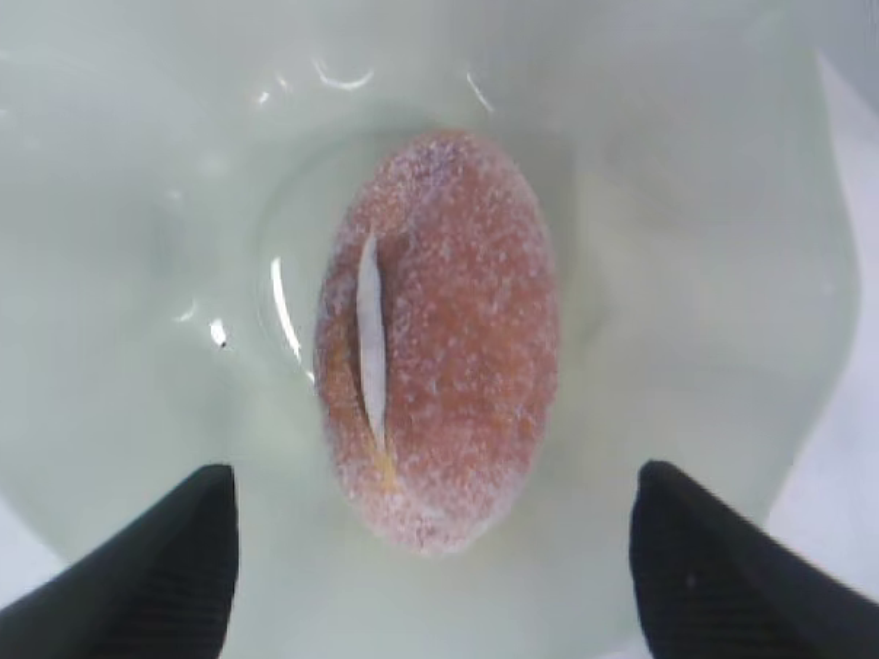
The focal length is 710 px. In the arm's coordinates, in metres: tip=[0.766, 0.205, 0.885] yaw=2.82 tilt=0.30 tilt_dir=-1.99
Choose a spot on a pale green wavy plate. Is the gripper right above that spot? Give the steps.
Pale green wavy plate: at (101, 291)
Spot straight below the gripper: (426, 448)
Error right in the image ≈ -0.086 m
Error up in the image ≈ 0.034 m
Image right, in the arm's axes = (cos(yaw), sin(yaw)) = (cos(2.82), sin(2.82)) = (-0.949, 0.316)
Image up, in the arm's axes = (-sin(yaw), cos(yaw)) = (-0.316, -0.949)
Move = error right * image right + error up * image up = -0.086 * (-0.949, 0.316) + 0.034 * (-0.316, -0.949) = (0.071, -0.059) m
Goal = tip + move = (0.766, 0.205) + (0.071, -0.059) = (0.837, 0.146) m
Distance to move = sqrt(0.071^2 + (-0.059)^2) = 0.092 m
Lined up (within 0.02 m)? 0.092 >= 0.02, so no
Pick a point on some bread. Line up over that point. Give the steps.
Bread: at (438, 344)
Spot straight below the gripper: (426, 448)
Error right in the image ≈ 0.002 m
Error up in the image ≈ 0.025 m
Image right, in the arm's axes = (cos(yaw), sin(yaw)) = (cos(2.82), sin(2.82)) = (-0.949, 0.316)
Image up, in the arm's axes = (-sin(yaw), cos(yaw)) = (-0.316, -0.949)
Move = error right * image right + error up * image up = 0.002 * (-0.949, 0.316) + 0.025 * (-0.316, -0.949) = (-0.010, -0.023) m
Goal = tip + move = (0.766, 0.205) + (-0.010, -0.023) = (0.756, 0.182) m
Distance to move = sqrt((-0.010)^2 + (-0.023)^2) = 0.025 m
Lined up before moving (within 0.02 m)? 0.025 >= 0.02, so no
